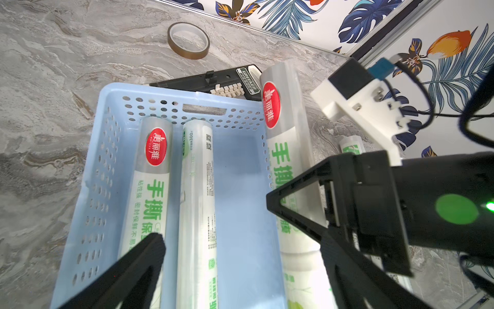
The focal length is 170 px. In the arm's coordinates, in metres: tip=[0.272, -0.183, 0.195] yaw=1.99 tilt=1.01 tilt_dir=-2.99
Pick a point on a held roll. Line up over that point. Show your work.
Held roll: pixel (283, 149)
Spot straight below the gripper: (199, 245)
Error right in the image ≈ 0.058 m
Error up in the image ≈ 0.081 m
Image right, in the arm's axes = (cos(yaw), sin(yaw)) = (cos(1.99), sin(1.99)) = (-0.407, 0.913)
Image up, in the arm's axes = (-sin(yaw), cos(yaw)) = (-0.913, -0.407)
Move = error right × image right + error up × image up = 0.058 × (-0.407, 0.913) + 0.081 × (-0.913, -0.407) = (-0.098, 0.020) m
New position = tip + move = (0.272, -0.183) + (-0.098, 0.020) = (0.174, -0.163) m
Length of the move = √((-0.098)² + 0.020²) = 0.100 m
Lined up to begin with (within 0.02 m)? 0.100 ≥ 0.02, so no
